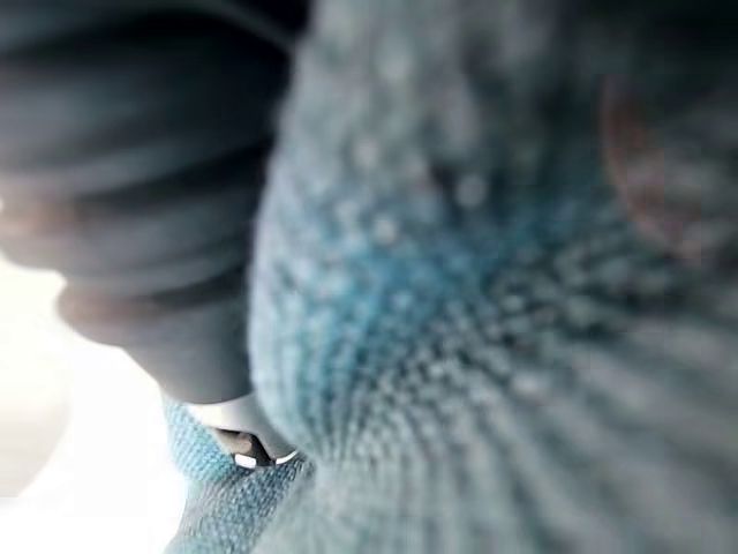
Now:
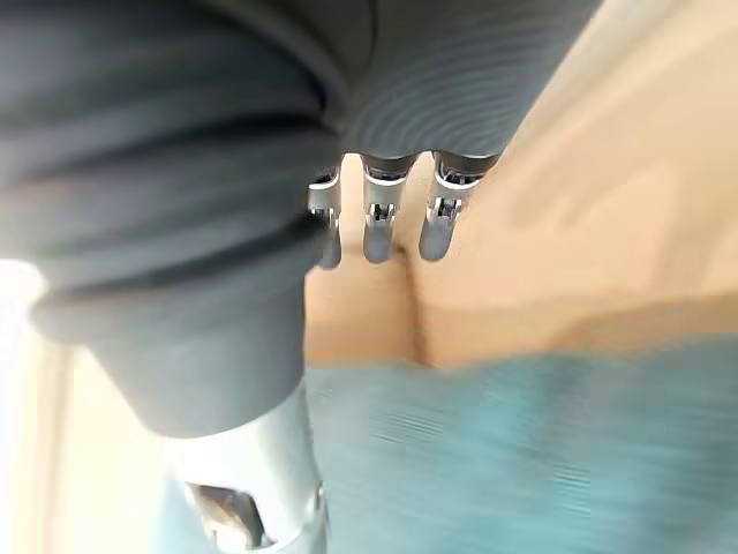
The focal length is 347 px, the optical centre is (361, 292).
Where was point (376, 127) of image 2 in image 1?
out of view
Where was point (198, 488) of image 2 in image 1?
on the gripper
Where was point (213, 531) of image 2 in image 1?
on the gripper
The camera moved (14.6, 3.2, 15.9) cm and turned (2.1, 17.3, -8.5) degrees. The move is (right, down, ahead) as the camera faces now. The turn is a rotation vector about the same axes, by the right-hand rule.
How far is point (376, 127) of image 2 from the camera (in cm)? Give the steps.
Match in image 1: out of view, so can't triangulate
Depth ≈ 7.3 cm
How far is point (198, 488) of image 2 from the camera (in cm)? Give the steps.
Match in image 1: it moves with the camera, so can't triangulate
Depth ≈ 7.1 cm
